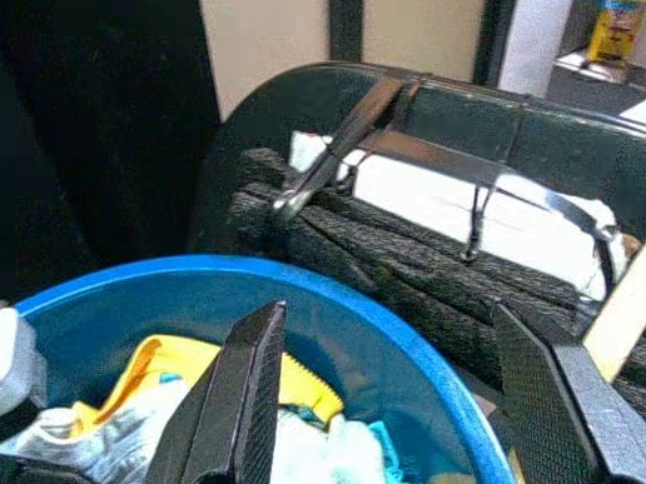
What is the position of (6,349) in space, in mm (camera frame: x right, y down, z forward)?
(-110, 38, 178)

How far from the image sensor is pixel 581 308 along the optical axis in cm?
22.4

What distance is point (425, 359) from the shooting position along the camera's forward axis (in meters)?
0.236

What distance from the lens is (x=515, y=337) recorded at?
96 mm

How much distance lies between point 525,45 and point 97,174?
3.039 ft

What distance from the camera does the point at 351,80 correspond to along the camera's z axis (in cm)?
33.8

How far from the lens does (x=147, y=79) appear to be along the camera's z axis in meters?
0.376

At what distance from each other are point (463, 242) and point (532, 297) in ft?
0.147

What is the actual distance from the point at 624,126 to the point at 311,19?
60.6 centimetres

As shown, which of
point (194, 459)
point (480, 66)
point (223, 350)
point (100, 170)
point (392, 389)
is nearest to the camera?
point (194, 459)

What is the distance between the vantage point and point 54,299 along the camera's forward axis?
0.956ft

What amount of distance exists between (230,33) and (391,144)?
19.71 inches

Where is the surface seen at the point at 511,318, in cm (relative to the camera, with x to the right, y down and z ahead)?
(3.7, 1.5, 9.8)

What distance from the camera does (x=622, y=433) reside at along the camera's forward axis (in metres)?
0.068

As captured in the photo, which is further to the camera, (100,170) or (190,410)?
(100,170)

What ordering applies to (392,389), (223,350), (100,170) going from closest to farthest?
(223,350) → (392,389) → (100,170)

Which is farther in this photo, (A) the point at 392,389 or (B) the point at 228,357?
(A) the point at 392,389

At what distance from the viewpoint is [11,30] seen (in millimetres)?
313

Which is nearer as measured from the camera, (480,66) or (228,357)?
(228,357)

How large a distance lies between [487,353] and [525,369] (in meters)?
0.153

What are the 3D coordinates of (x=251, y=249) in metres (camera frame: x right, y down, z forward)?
(-0.044, 0.005, 0.311)

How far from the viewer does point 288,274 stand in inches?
11.27

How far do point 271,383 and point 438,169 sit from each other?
213 millimetres
